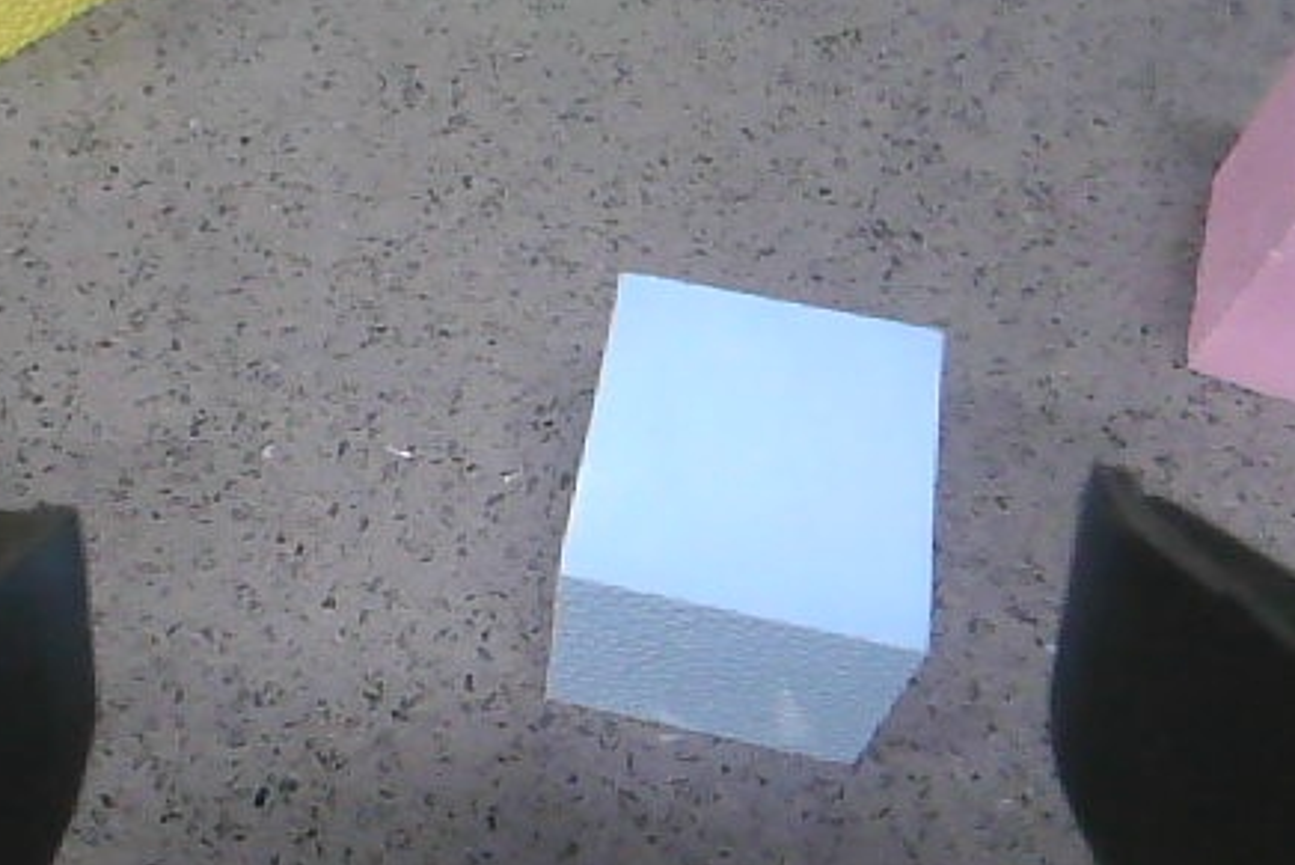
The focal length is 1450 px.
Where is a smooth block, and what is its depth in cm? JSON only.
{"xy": [744, 584], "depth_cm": 23.4}
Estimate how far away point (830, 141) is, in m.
0.369
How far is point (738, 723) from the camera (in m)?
0.272
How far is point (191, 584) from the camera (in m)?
0.293
